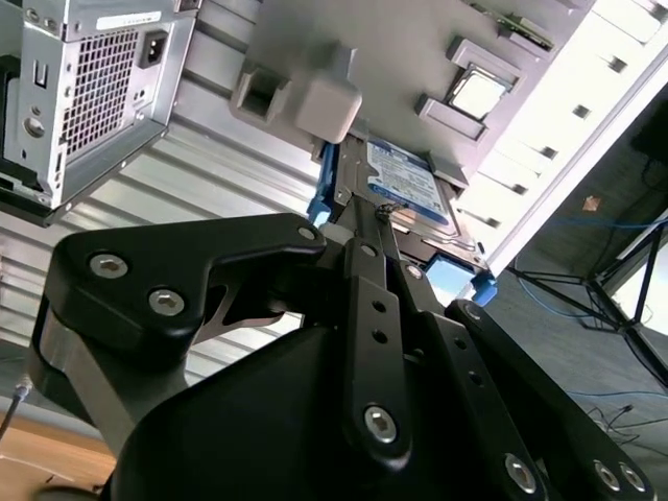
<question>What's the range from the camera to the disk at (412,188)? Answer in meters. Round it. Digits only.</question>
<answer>0.29</answer>
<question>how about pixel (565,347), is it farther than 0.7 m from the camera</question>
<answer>Yes.</answer>
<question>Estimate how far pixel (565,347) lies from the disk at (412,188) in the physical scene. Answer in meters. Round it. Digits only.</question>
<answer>1.59</answer>
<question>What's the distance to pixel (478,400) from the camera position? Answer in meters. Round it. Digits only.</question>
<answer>0.08</answer>
